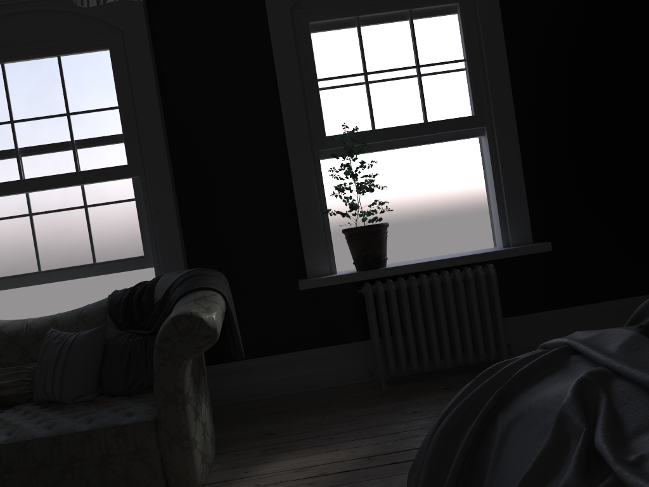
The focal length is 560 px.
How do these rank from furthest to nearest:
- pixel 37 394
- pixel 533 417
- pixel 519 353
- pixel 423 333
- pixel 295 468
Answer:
1. pixel 519 353
2. pixel 423 333
3. pixel 37 394
4. pixel 295 468
5. pixel 533 417

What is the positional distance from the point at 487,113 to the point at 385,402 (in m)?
2.42

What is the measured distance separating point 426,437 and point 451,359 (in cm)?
210

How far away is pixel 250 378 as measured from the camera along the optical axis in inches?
179

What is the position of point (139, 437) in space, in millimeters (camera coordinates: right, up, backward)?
(-942, -933, -2866)

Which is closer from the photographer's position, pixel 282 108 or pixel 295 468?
pixel 295 468

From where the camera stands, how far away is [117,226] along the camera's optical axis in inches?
175

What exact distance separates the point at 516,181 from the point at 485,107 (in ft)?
2.12

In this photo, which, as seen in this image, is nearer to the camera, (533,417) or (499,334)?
(533,417)

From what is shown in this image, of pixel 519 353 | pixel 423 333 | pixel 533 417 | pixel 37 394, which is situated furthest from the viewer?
pixel 519 353

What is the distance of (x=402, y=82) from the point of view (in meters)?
4.50

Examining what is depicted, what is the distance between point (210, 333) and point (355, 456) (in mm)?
1050

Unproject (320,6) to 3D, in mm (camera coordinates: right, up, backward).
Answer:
(-33, 1964, -4440)

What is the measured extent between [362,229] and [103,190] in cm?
207

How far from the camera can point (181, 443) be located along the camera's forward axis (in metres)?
2.87

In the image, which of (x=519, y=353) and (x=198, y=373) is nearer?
(x=198, y=373)

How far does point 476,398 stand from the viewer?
6.62 feet

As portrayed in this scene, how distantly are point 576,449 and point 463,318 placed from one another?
9.70 ft

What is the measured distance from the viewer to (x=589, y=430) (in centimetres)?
145

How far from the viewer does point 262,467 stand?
3120 mm

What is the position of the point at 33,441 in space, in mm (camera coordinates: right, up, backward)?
(-1482, -947, -2859)

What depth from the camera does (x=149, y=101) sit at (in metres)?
4.33

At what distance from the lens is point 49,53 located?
4.31m
